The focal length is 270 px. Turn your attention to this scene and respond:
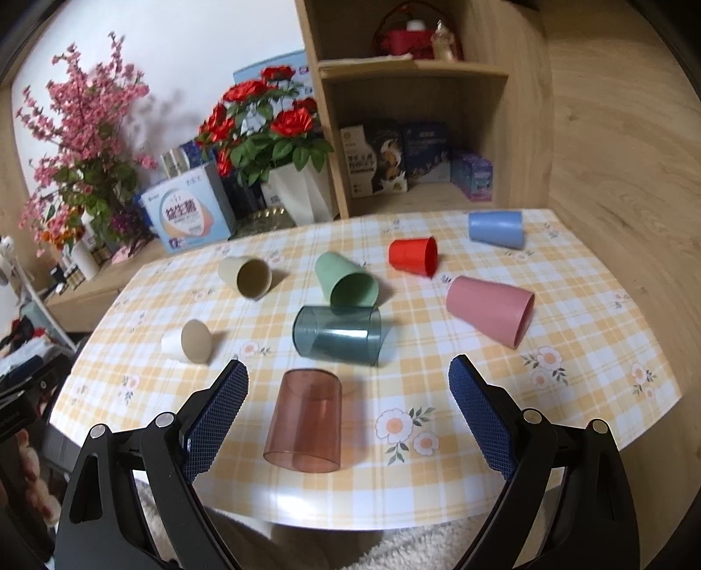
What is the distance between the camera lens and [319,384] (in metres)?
0.241

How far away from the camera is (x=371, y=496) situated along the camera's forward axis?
19.8cm

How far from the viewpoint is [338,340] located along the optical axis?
28.9 centimetres

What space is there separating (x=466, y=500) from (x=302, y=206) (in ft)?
2.098

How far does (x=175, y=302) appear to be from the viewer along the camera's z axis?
500 millimetres

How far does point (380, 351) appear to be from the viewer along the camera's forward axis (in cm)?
32.9

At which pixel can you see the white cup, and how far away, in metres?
[175,342], 0.322 metres

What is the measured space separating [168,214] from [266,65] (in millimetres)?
556

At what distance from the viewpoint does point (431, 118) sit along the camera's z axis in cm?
72.2

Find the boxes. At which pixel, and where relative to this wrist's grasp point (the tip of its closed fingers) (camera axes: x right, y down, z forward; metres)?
[394,162], offset (0.140, -0.410, 0.588)

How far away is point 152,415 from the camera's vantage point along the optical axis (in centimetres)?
28.8

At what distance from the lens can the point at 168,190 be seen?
0.642m

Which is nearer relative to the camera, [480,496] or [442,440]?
[480,496]

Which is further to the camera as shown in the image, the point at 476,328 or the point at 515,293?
the point at 476,328

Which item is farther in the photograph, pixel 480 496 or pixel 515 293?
pixel 515 293

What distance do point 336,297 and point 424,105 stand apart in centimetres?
73.4

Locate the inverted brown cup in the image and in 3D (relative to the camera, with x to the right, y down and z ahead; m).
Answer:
[306, 426], at (-0.033, 0.112, 0.204)

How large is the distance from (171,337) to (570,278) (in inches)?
25.70

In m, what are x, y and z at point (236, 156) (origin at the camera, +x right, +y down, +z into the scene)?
(-0.216, -0.265, 0.455)

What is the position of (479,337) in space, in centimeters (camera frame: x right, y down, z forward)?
(17.1, 5.9, 31.4)
